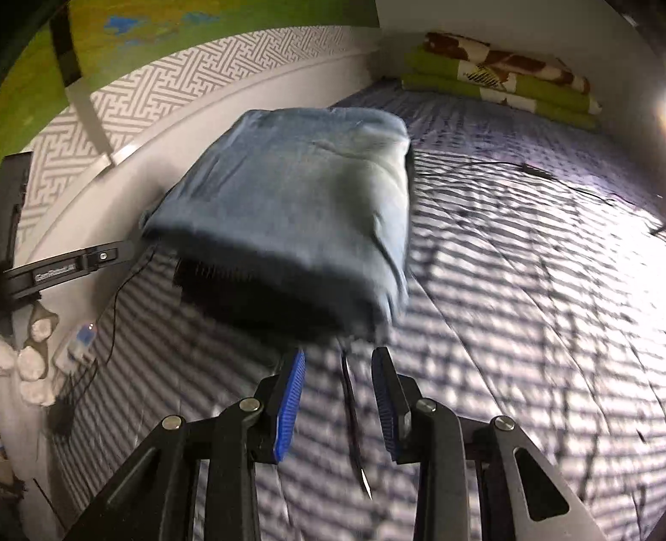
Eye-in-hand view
Estimate the camera's range to pixel x=478, y=322. In inches, please. -> 8.7
If I'm looking through this camera, how far away is pixel x=462, y=126 (inches)? -> 22.2
Which sits in front relative to the camera, pixel x=398, y=101 or pixel x=169, y=218? -> pixel x=169, y=218
How far is pixel x=211, y=79 from where the picture was taken (inches)? -> 17.0
Which of the two, pixel x=435, y=106 or pixel x=195, y=369, is further from the camera? -> pixel x=435, y=106
Measure how far pixel x=211, y=79 and pixel x=435, y=106 are from each other. In inches, please. -> 27.3
